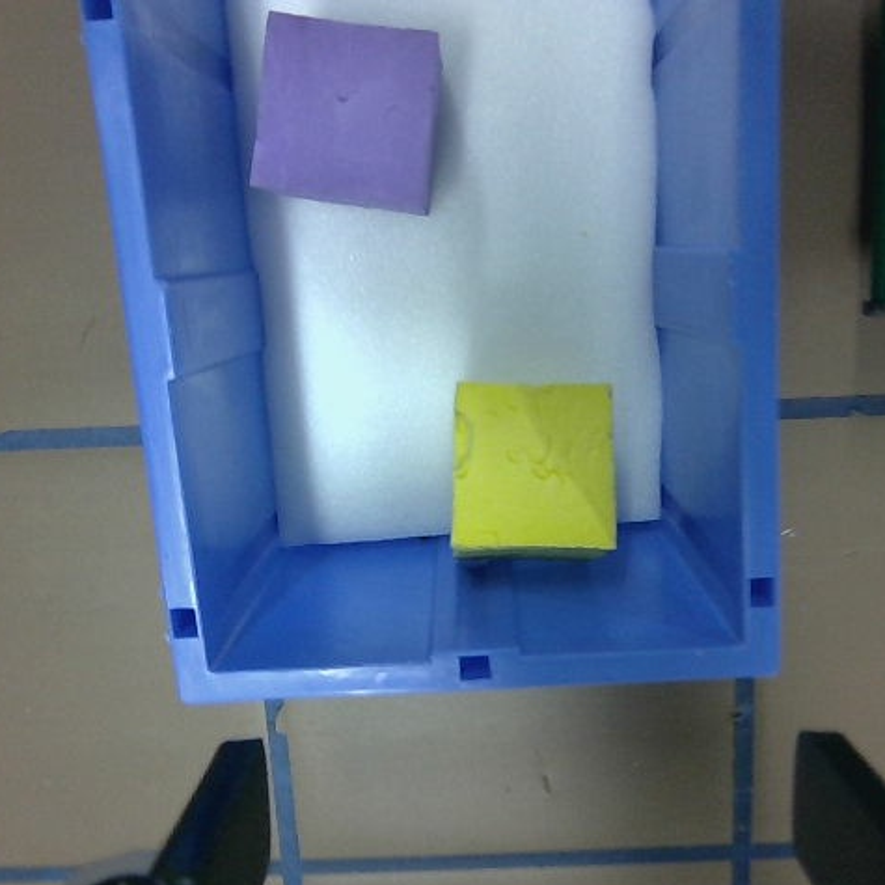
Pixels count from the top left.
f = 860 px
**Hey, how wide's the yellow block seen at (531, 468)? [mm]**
58mm

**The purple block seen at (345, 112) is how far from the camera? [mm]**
297mm

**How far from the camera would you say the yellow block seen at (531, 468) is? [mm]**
315mm

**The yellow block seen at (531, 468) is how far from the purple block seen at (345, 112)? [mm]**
141mm

